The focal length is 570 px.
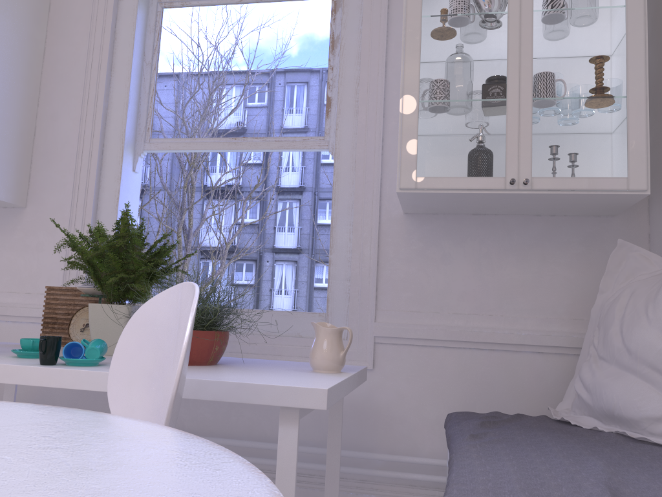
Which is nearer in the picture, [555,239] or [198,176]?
[555,239]

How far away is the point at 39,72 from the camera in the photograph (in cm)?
281

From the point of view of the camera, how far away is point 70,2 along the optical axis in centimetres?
285

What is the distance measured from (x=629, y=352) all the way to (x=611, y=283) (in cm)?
35

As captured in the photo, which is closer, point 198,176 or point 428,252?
point 428,252

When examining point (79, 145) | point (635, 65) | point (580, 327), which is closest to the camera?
point (635, 65)

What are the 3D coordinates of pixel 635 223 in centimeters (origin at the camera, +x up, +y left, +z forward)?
(10, -118, 222)

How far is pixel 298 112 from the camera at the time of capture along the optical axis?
2.70m

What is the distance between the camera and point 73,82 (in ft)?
9.13

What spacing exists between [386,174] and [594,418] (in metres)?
1.21

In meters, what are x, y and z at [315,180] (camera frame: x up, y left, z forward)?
(0.71, 0.16, 5.99)

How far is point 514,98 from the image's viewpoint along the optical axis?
197 centimetres

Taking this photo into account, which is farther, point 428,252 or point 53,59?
point 53,59

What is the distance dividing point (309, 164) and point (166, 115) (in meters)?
3.26

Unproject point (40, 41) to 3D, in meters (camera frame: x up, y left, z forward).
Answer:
(1.02, 1.42, 2.81)

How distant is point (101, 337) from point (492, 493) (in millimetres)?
1410

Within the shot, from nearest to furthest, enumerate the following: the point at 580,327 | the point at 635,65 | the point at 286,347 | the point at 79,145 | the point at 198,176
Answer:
the point at 635,65
the point at 580,327
the point at 286,347
the point at 79,145
the point at 198,176

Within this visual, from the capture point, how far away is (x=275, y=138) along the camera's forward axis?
2.70 metres

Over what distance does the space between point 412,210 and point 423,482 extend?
107 cm

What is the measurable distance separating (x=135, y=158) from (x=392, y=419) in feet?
5.67

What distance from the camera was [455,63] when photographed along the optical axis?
2.03m

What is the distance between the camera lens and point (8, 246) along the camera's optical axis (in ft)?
8.97

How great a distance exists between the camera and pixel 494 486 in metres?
1.10
